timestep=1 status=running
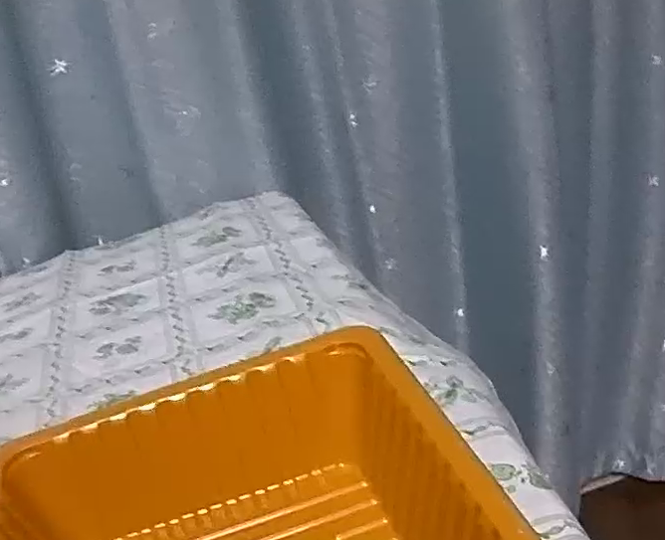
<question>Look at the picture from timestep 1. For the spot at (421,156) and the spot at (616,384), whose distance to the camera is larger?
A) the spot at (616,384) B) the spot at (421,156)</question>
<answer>A)</answer>
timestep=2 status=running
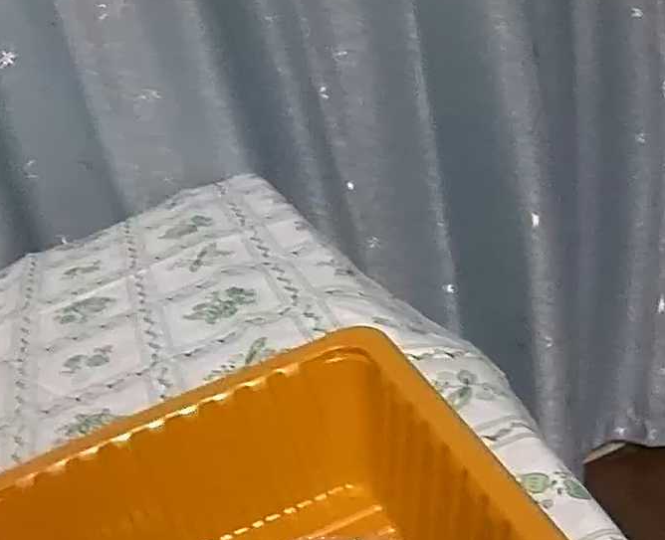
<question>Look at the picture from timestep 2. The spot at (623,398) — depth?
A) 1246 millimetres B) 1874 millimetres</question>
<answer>A)</answer>
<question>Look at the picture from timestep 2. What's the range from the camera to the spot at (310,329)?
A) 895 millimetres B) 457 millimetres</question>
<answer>B)</answer>
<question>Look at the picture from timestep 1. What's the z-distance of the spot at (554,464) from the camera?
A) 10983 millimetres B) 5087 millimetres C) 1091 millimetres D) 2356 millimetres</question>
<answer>C)</answer>
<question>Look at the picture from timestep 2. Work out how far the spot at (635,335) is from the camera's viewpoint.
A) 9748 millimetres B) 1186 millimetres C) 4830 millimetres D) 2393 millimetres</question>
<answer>B)</answer>
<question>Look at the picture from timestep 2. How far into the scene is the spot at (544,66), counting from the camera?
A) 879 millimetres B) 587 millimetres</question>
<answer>A)</answer>
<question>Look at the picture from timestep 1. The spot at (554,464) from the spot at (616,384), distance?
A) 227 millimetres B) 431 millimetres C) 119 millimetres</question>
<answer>A)</answer>
